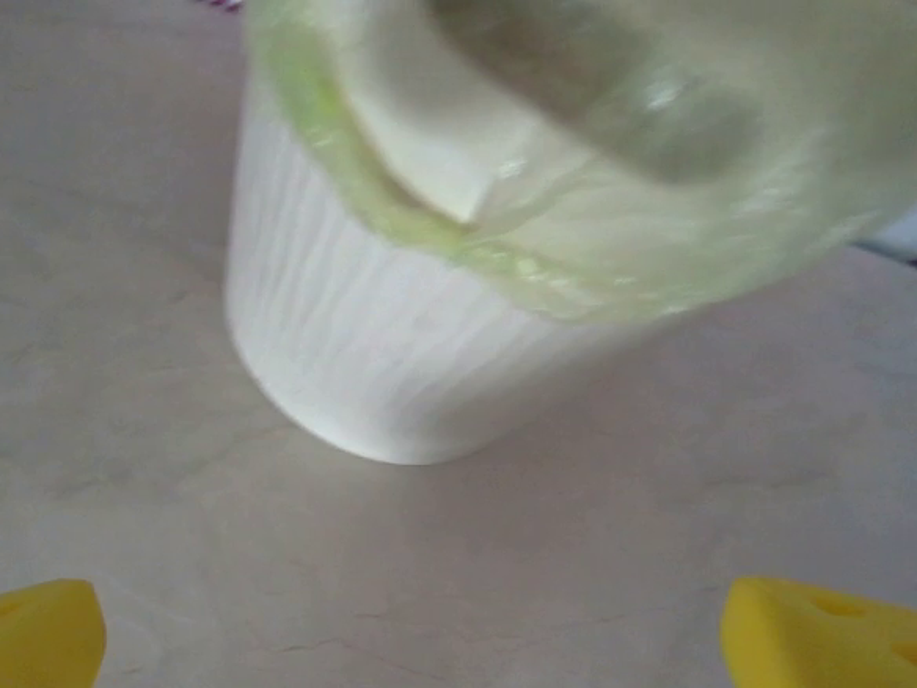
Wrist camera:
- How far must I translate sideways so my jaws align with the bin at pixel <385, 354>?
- 9 millimeters to the left.
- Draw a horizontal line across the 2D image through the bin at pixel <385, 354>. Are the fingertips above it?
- No.
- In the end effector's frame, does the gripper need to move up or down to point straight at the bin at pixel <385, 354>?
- Down.
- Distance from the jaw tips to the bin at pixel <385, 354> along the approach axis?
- 175 millimeters.
